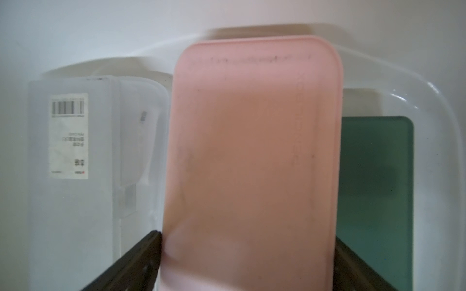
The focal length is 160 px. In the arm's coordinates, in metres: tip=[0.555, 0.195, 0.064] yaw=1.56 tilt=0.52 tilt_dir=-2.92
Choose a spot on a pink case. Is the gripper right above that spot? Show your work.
Pink case: at (250, 218)
Going straight down, the gripper lands at: (237, 239)
Error right in the picture ≈ 0.008 m
Error up in the picture ≈ 0.016 m
Picture right, in the arm's axes = (cos(yaw), sin(yaw)) = (cos(1.56), sin(1.56)) = (0.011, 1.000)
Picture up, in the arm's axes = (-sin(yaw), cos(yaw)) = (-1.000, 0.011)
Move = error right × picture right + error up × picture up = 0.008 × (0.011, 1.000) + 0.016 × (-1.000, 0.011) = (-0.016, 0.008) m
Goal = tip + move = (0.555, 0.195) + (-0.016, 0.008) = (0.539, 0.203) m
Distance to move = √((-0.016)² + 0.008²) = 0.018 m
Lined up (within 0.02 m)? 0.018 < 0.02, so yes
